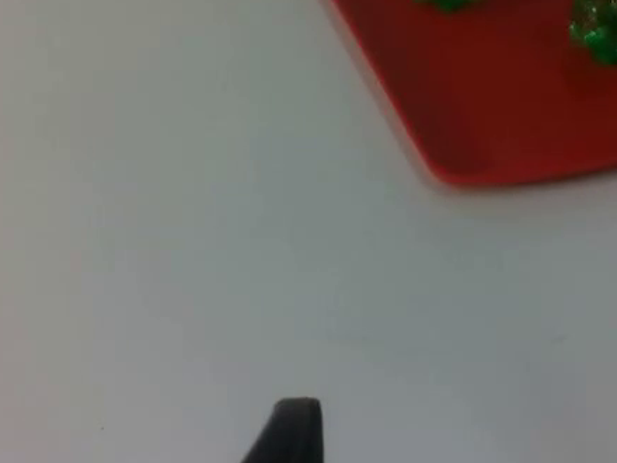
How much distance separates the camera from the spot at (304,380) in cm? Tell me briefly.
44.1 cm, roughly.

Give me the range from the camera to the tray located at (508,135). Measure in cm. Tell me briefly.
The tray located at (508,135) sits about 54.0 cm away.

What's the camera depth reading for the spot at (56,254) in cm? Tell me briefly.
Depth: 50.2 cm.

In terms of distance from the camera, does the spot at (184,152) exceed the spot at (111,421)?
Yes.

Guess how far the spot at (550,65) is from the lens. Measure in cm. Tell me briefly.
58.0 cm from the camera.

What's the as-the-crow-flies distance from the spot at (474,406) to the tray located at (508,135) in cm? Tell me briefly.
I'd say 19.1 cm.

Checking: how far is the spot at (215,413) from the spot at (56,254) in cm? Tell me briefly.
They're about 14.2 cm apart.

If you measured straight from the spot at (184,152) to the spot at (111,421) with a ruler, what would you get in cm? Tell me briefly.
It comes to 18.6 cm.

